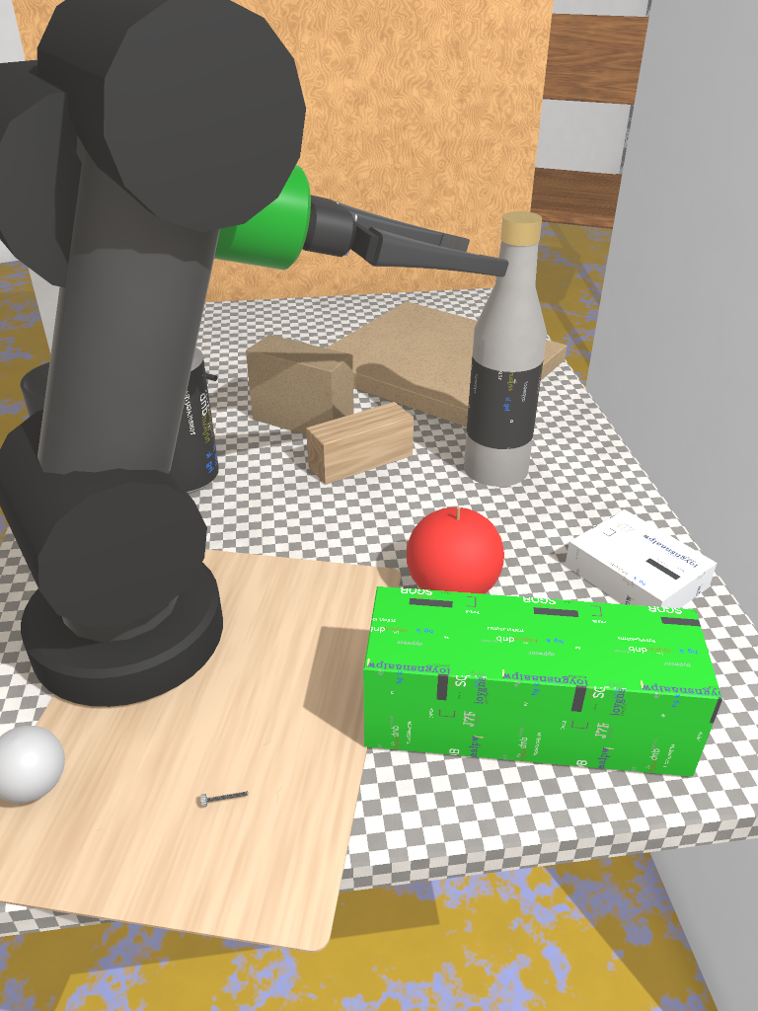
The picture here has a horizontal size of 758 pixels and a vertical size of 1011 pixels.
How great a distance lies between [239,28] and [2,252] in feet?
10.075

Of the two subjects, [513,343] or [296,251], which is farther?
[513,343]

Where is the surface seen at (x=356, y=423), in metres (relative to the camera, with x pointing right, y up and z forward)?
(-0.020, 0.075, 0.739)

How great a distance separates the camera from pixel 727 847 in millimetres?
931

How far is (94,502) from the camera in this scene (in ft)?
1.461

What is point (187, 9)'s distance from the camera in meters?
0.349

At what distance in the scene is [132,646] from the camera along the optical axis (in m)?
0.525

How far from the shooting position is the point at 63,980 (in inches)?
39.86

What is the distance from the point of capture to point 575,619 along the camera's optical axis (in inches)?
19.43

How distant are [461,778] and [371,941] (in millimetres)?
694

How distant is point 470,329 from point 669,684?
0.596 meters

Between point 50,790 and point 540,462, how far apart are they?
0.498 metres

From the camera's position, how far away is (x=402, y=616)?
1.625ft

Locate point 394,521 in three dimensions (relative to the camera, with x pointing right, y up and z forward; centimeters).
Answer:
(1.3, -1.4, 69.2)

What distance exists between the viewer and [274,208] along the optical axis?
0.479m

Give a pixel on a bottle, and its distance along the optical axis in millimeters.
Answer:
(507, 362), 662 millimeters

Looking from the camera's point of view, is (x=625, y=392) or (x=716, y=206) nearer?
(x=716, y=206)

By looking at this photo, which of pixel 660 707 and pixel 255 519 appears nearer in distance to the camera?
pixel 660 707
